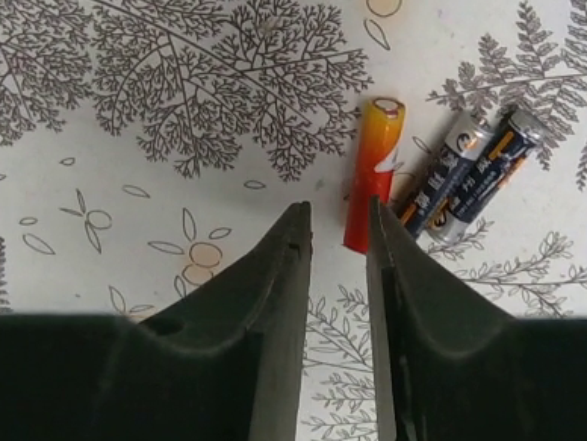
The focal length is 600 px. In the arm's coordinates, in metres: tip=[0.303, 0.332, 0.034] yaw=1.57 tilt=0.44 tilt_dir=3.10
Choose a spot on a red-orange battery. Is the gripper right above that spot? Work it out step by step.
Red-orange battery: pixel (382, 125)
Spot straight below the gripper: (338, 183)
Error right in the picture ≈ 0.011 m
Error up in the picture ≈ 0.020 m
Picture right, in the arm's axes = (cos(yaw), sin(yaw)) = (cos(1.57), sin(1.57)) = (0.001, 1.000)
Picture up, in the arm's axes = (-sin(yaw), cos(yaw)) = (-1.000, 0.001)
Move = error right × picture right + error up × picture up = 0.011 × (0.001, 1.000) + 0.020 × (-1.000, 0.001) = (-0.020, 0.011) m
Goal = tip + move = (0.303, 0.332) + (-0.020, 0.011) = (0.283, 0.343) m
Distance to move = √((-0.020)² + 0.011²) = 0.023 m
Lined up (within 0.02 m)? 0.023 ≥ 0.02, so no
